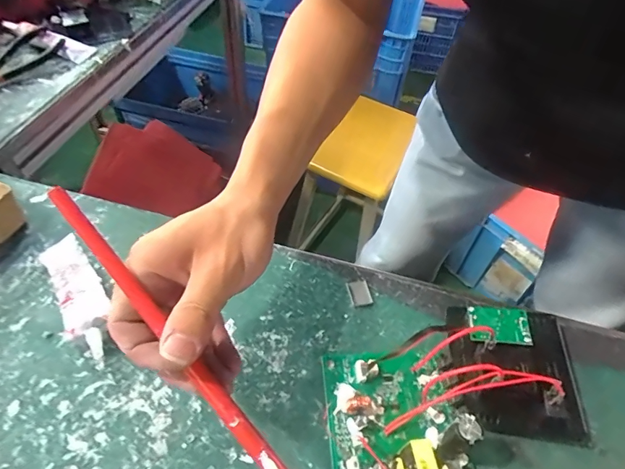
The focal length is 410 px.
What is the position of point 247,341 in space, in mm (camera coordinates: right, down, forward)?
(-52, 85, 328)

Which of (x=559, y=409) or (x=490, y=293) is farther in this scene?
(x=490, y=293)

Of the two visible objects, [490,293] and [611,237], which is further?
[490,293]

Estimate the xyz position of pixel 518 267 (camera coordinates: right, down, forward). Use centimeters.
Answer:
(52.7, 8.4, 105.0)

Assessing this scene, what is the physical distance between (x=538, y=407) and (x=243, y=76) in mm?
951

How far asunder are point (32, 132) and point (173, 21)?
0.339 meters

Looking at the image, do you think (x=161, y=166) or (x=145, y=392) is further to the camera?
(x=161, y=166)

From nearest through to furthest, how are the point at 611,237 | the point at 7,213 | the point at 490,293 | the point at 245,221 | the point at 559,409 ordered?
1. the point at 245,221
2. the point at 559,409
3. the point at 7,213
4. the point at 611,237
5. the point at 490,293

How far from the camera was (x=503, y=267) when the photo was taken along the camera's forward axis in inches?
42.50

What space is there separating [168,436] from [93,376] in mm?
75

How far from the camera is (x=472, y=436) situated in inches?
9.81

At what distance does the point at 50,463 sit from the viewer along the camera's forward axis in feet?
0.872

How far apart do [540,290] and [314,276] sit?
43.2 cm

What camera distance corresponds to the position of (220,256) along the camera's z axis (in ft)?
0.771

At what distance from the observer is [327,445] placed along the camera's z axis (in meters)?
0.281

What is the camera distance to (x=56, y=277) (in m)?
0.344

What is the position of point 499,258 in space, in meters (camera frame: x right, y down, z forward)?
(0.489, 0.061, 1.071)

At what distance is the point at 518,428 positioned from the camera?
295mm

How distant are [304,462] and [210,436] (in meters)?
0.067

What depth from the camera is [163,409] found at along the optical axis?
292 mm

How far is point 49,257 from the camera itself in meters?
0.352

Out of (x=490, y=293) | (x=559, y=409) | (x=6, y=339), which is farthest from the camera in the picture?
(x=490, y=293)

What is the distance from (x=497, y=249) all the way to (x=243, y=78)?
0.774m
